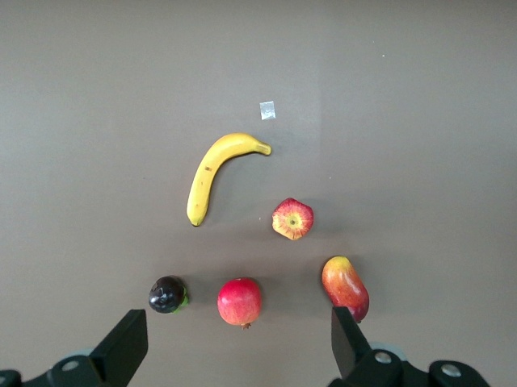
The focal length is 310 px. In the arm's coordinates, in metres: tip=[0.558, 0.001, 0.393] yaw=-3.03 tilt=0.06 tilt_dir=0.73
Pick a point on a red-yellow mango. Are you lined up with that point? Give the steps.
Red-yellow mango: at (346, 288)
Going straight down, the gripper lands at: (266, 204)
Error right in the picture: about 0.133 m
Error up in the picture: about -0.136 m
Picture right, in the arm's axes = (cos(yaw), sin(yaw)) = (cos(-3.03), sin(-3.03)) = (-0.994, -0.111)
Picture up, in the arm's axes = (-sin(yaw), cos(yaw)) = (0.111, -0.994)
Move = error right * picture right + error up * picture up = 0.133 * (-0.994, -0.111) + (-0.136) * (0.111, -0.994) = (-0.147, 0.120) m
New position = tip + move = (0.558, 0.001) + (-0.147, 0.120) = (0.411, 0.121) m
Length of the move = sqrt((-0.147)^2 + 0.120^2) = 0.190 m
Lined up (within 0.02 m)? 0.190 >= 0.02, so no
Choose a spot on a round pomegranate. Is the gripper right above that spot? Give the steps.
Round pomegranate: at (239, 301)
Going straight down, the gripper lands at: (266, 204)
Error right in the picture: about -0.044 m
Error up in the picture: about -0.152 m
Picture right, in the arm's axes = (cos(yaw), sin(yaw)) = (cos(-3.03), sin(-3.03)) = (-0.994, -0.111)
Picture up, in the arm's axes = (-sin(yaw), cos(yaw)) = (0.111, -0.994)
Move = error right * picture right + error up * picture up = -0.044 * (-0.994, -0.111) + (-0.152) * (0.111, -0.994) = (0.027, 0.156) m
New position = tip + move = (0.558, 0.001) + (0.027, 0.156) = (0.585, 0.157) m
Length of the move = sqrt(0.027^2 + 0.156^2) = 0.158 m
Lined up (within 0.02 m)? 0.158 >= 0.02, so no
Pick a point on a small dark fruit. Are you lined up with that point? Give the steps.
Small dark fruit: at (167, 295)
Going straight down, the gripper lands at: (266, 204)
Error right in the picture: about -0.169 m
Error up in the picture: about -0.147 m
Picture right, in the arm's axes = (cos(yaw), sin(yaw)) = (cos(-3.03), sin(-3.03)) = (-0.994, -0.111)
Picture up, in the arm's axes = (-sin(yaw), cos(yaw)) = (0.111, -0.994)
Move = error right * picture right + error up * picture up = -0.169 * (-0.994, -0.111) + (-0.147) * (0.111, -0.994) = (0.152, 0.165) m
New position = tip + move = (0.558, 0.001) + (0.152, 0.165) = (0.710, 0.166) m
Length of the move = sqrt(0.152^2 + 0.165^2) = 0.224 m
Lined up (within 0.02 m)? 0.224 >= 0.02, so no
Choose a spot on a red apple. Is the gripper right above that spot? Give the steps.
Red apple: at (292, 218)
Going straight down, the gripper lands at: (266, 204)
Error right in the picture: about 0.045 m
Error up in the picture: about -0.014 m
Picture right, in the arm's axes = (cos(yaw), sin(yaw)) = (cos(-3.03), sin(-3.03)) = (-0.994, -0.111)
Picture up, in the arm's axes = (-sin(yaw), cos(yaw)) = (0.111, -0.994)
Move = error right * picture right + error up * picture up = 0.045 * (-0.994, -0.111) + (-0.014) * (0.111, -0.994) = (-0.046, 0.009) m
New position = tip + move = (0.558, 0.001) + (-0.046, 0.009) = (0.512, 0.010) m
Length of the move = sqrt((-0.046)^2 + 0.009^2) = 0.047 m
Lined up (within 0.02 m)? 0.047 >= 0.02, so no
